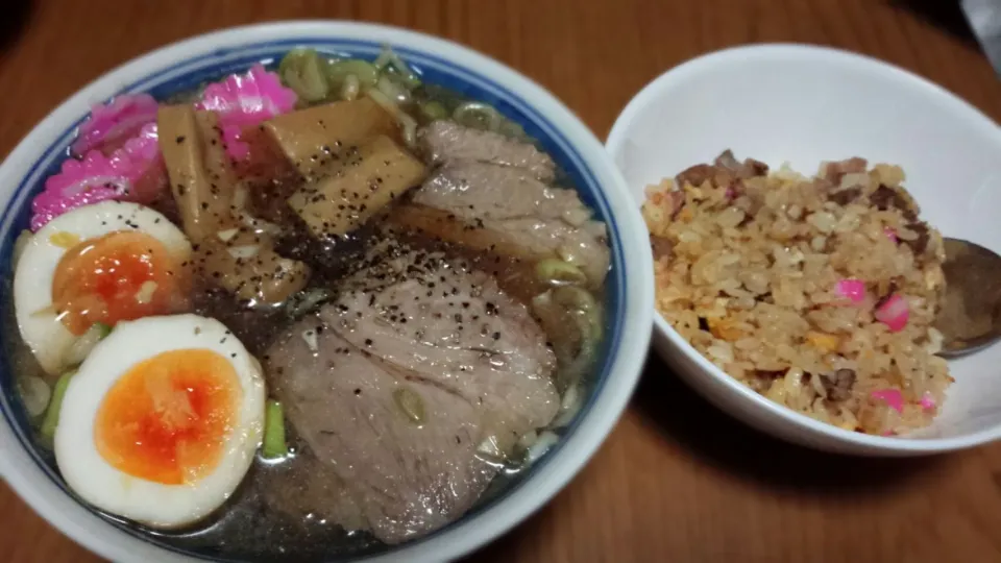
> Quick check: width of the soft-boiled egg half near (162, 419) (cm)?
4.8
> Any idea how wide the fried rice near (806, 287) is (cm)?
10.9
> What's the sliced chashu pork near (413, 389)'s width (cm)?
7.1
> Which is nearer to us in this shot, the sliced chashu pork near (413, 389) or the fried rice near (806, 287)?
sliced chashu pork
